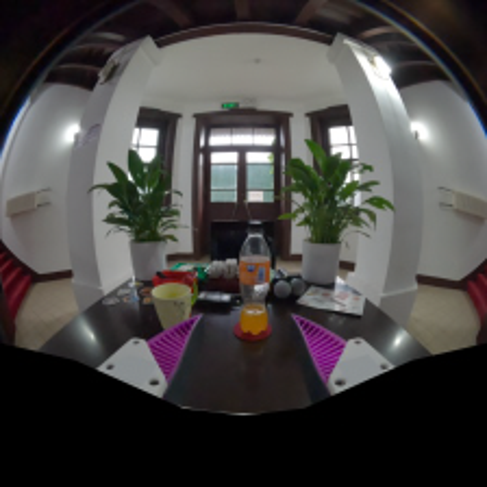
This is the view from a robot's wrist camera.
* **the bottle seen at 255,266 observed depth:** 35.2 centimeters
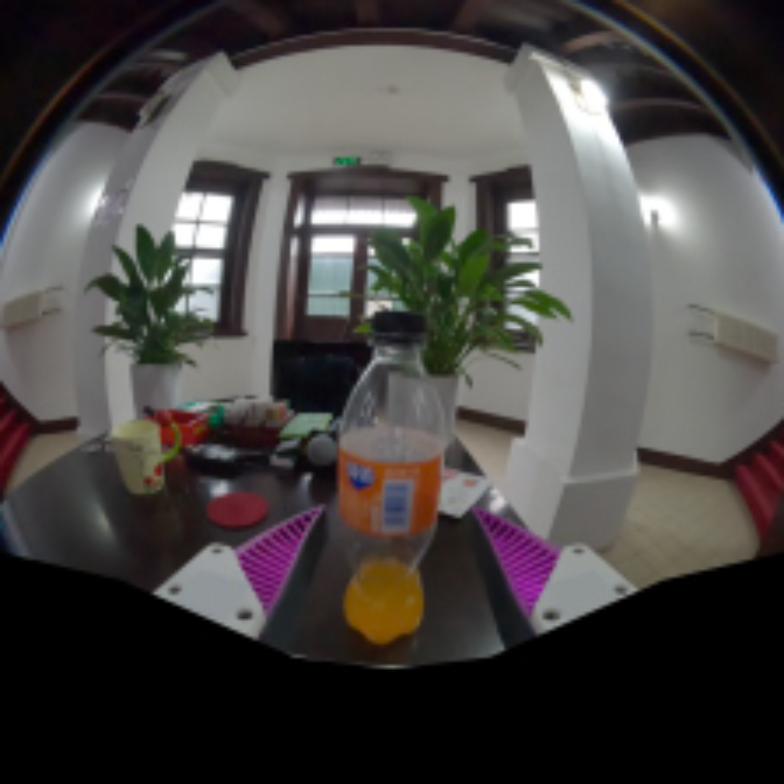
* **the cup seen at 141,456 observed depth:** 31.0 centimeters
